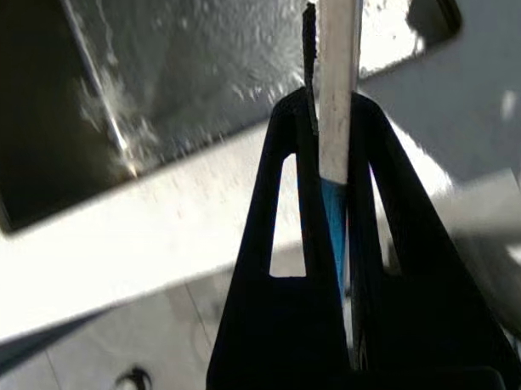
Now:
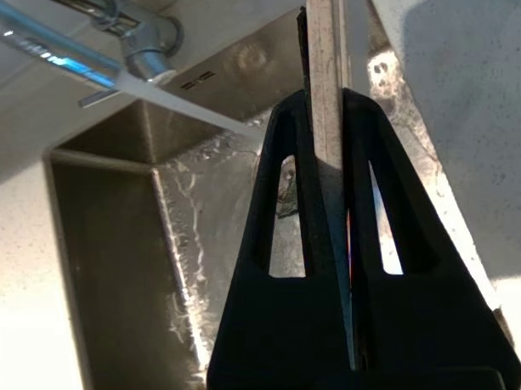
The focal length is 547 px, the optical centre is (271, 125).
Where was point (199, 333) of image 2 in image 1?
[117, 121]
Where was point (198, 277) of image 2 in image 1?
[109, 60]
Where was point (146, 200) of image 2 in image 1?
out of view
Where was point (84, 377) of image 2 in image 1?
out of view
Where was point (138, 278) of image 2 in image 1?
[34, 59]
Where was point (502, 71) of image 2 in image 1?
out of view
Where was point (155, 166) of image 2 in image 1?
out of view
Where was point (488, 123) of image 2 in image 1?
out of view
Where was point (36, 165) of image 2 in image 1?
out of view
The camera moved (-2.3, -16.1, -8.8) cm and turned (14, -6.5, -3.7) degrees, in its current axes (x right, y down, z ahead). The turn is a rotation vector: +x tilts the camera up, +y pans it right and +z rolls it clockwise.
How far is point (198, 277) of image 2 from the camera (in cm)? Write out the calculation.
Match in image 1: (109, 60)
Lens distortion: small
Without the rotation = (109, 60) rotated by (-14, 6.5, 3.7) degrees = (175, 186)
Shift in y = 186 - 277 = -91 px
Pixels from centre = 186 - 125 = 61 px
Depth = (focal length * move down - pixels from centre * move ahead) / shift = (547 * (-16.1) - 61 * (-8.8)) / (-91) = (-8806.7 - (-536.8)) / (-91) = -8269.9 / (-91) = 90.9 cm
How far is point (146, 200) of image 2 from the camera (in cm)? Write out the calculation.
Match in image 1: out of view, so can't triangulate
Estimated depth ≈ 92.9 cm
